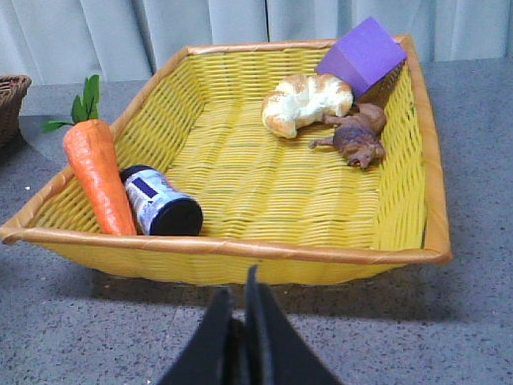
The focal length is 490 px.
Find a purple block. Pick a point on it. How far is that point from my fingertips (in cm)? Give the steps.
Where the fingertips would meet: pixel (246, 325), depth ≈ 11.7 cm
Purple block: pixel (367, 53), depth ≈ 50.9 cm
Forward = object depth − fingertip depth = 50.9 − 11.7 = 39.2 cm
Right of the fingertips ≈ 13.7 cm
Down from the fingertips ≈ -17.5 cm
Total distance = √(forward² + right² + down²) = √(39.2² + 13.7² + (-17.5)²) = 45.1 cm
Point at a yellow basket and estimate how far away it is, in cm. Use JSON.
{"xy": [301, 215], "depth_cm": 41.3}
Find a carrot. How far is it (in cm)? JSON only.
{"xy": [88, 143], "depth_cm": 39.2}
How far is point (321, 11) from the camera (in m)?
0.70
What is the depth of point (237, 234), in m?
0.40
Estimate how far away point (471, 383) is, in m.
0.27
